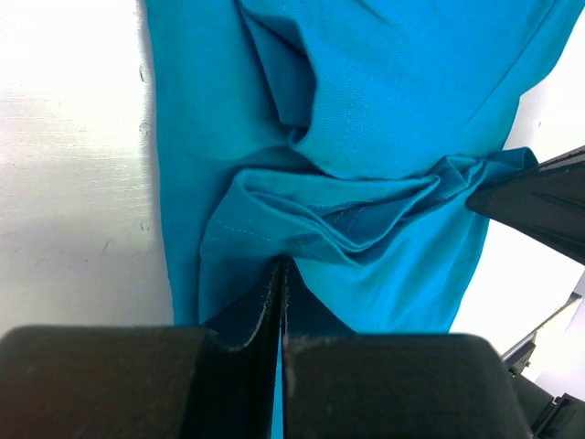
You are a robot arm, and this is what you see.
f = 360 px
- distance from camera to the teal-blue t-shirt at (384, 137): 12.9 cm
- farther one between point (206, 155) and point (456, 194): point (456, 194)
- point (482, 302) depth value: 34.5 cm
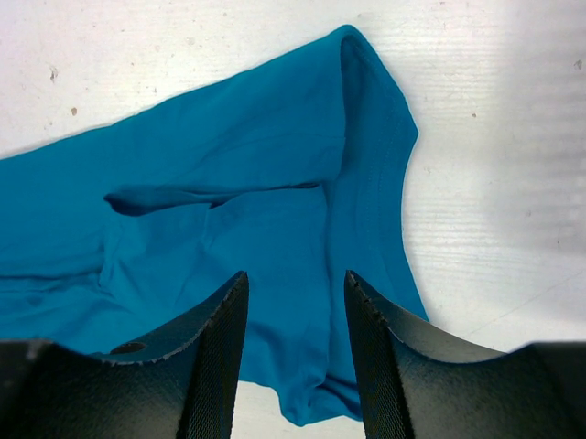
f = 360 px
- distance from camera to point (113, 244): 26.1 cm
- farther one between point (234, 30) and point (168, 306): point (168, 306)
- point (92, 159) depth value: 25.9 cm
